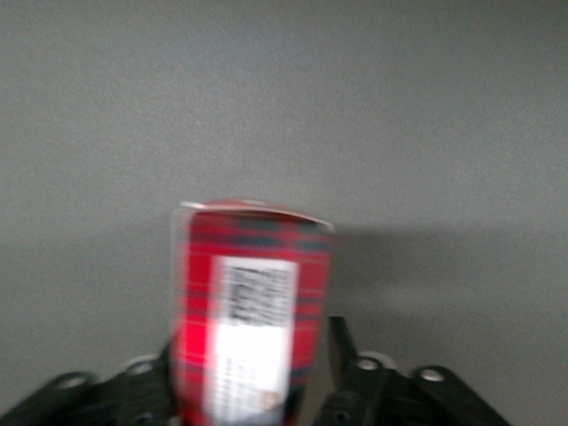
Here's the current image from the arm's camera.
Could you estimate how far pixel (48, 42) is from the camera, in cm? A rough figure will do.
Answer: roughly 18 centimeters
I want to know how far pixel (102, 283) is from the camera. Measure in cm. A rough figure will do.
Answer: roughly 19 centimeters
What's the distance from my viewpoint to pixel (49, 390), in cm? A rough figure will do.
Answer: roughly 10 centimeters
